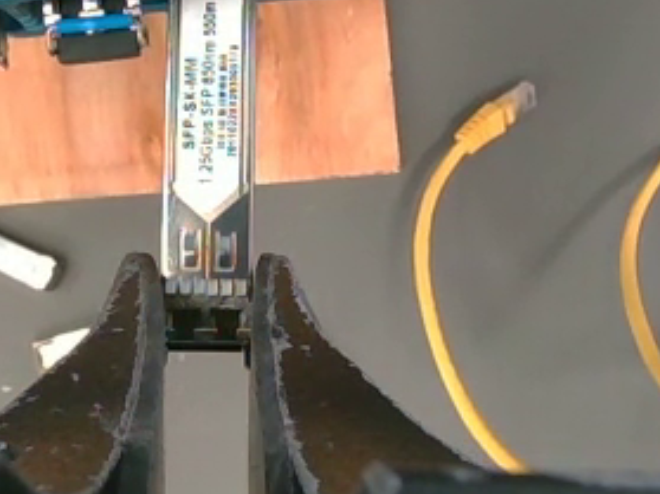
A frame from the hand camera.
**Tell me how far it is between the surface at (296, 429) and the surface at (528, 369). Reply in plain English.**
The surface at (528, 369) lies at a distance from the surface at (296, 429) of about 36.7 cm.

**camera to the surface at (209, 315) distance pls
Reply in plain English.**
Measured from the camera, the surface at (209, 315) is 13.7 cm away.

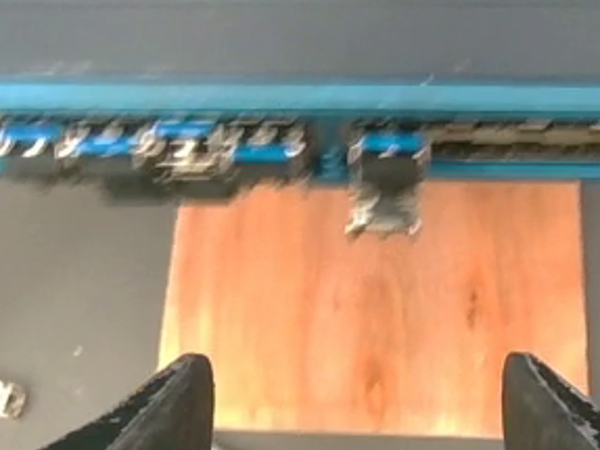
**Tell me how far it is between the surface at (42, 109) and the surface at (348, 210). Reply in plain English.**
The surface at (348, 210) lies at a distance from the surface at (42, 109) of about 30.7 cm.

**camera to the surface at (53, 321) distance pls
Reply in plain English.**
Measured from the camera, the surface at (53, 321) is 46.0 cm away.

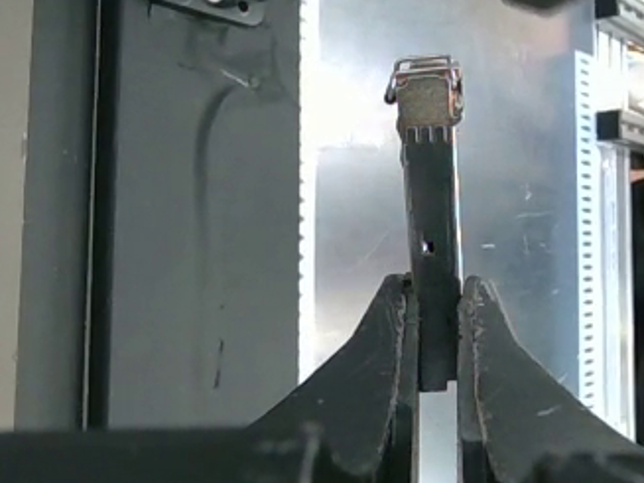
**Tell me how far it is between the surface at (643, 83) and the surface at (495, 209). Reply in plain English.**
The surface at (495, 209) lies at a distance from the surface at (643, 83) of about 32.7 cm.

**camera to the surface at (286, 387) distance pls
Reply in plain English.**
Measured from the camera, the surface at (286, 387) is 44.7 cm away.

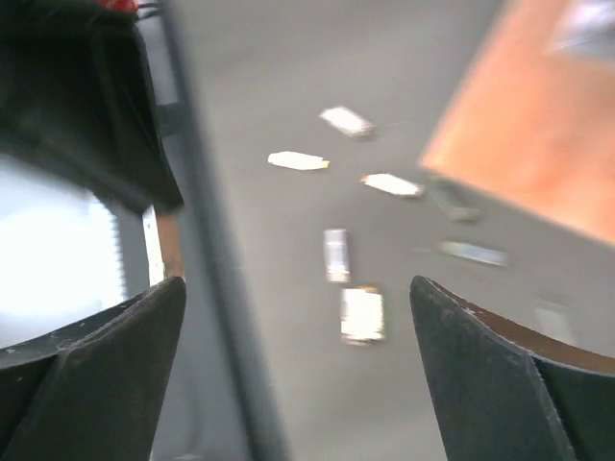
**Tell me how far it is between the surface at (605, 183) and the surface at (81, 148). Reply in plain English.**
The surface at (81, 148) lies at a distance from the surface at (605, 183) of about 42.5 cm.

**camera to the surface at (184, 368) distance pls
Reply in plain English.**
Measured from the camera, the surface at (184, 368) is 41.3 cm away.

